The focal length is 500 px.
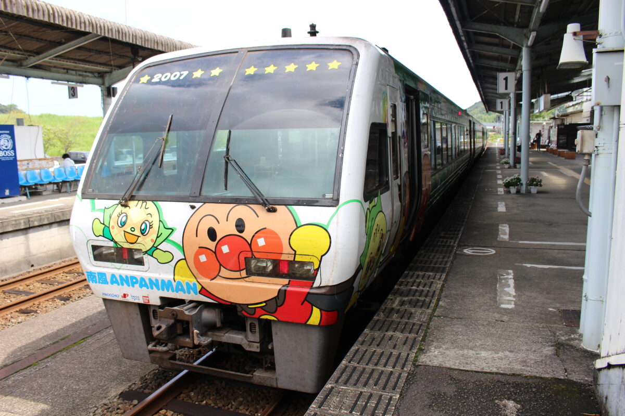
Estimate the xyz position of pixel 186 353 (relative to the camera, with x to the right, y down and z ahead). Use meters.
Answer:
(-1.18, 1.37, 4.66)

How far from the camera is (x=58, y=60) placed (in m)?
14.3

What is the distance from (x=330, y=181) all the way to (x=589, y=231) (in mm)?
2007

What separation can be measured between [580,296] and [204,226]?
374 cm

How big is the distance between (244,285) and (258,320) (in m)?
0.29

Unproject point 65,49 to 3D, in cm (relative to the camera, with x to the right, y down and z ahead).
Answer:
(-640, -412, 1287)

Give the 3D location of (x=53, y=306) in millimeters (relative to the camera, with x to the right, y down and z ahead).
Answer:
(-3545, 1353, 6793)

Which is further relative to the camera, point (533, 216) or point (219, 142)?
point (533, 216)

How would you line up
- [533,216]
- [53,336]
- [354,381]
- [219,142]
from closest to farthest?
[354,381]
[219,142]
[53,336]
[533,216]

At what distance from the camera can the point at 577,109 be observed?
43.9 meters

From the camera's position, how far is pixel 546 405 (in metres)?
2.80

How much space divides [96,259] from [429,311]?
278 cm

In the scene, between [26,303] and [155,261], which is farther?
[26,303]

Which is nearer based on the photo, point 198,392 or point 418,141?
point 198,392

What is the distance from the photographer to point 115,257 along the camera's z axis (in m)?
3.73

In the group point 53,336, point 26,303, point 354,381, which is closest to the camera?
point 354,381

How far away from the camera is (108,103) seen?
1675cm

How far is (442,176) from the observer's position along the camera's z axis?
8.90 m

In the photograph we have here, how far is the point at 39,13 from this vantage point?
32.8ft

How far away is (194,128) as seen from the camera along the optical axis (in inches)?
149

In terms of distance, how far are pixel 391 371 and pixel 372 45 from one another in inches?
94.6

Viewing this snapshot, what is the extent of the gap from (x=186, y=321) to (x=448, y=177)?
7.46m

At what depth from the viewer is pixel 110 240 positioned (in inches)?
146
